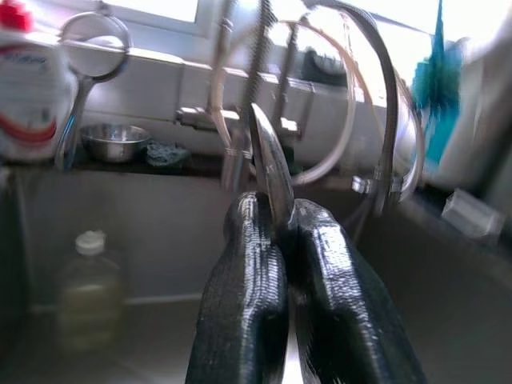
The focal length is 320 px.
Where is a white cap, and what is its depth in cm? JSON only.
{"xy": [90, 244], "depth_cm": 36.5}
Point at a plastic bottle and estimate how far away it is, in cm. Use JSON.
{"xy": [36, 78], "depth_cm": 34.1}
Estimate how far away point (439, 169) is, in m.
0.514
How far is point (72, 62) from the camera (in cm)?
37.5
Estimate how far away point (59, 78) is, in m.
0.357
